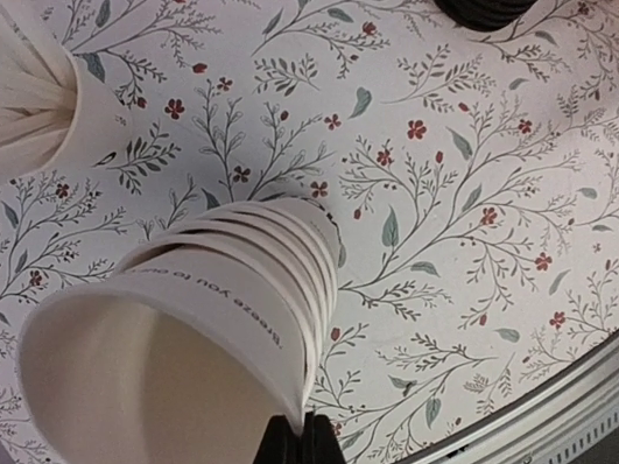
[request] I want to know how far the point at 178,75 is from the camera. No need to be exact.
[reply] 12 inches
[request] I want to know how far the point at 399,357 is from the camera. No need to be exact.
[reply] 13 inches
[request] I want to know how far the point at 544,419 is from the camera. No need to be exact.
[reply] 13 inches
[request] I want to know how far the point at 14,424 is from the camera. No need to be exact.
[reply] 13 inches
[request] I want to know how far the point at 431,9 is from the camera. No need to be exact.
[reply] 12 inches
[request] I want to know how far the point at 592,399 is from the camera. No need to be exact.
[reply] 13 inches
